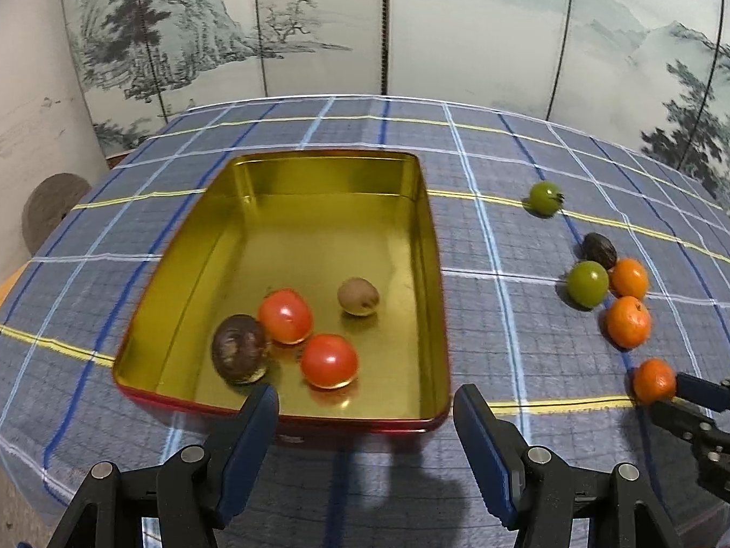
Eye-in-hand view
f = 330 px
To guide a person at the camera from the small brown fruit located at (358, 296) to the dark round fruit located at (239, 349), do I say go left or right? left
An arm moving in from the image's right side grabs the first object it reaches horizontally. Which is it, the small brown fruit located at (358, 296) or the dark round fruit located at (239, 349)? the small brown fruit
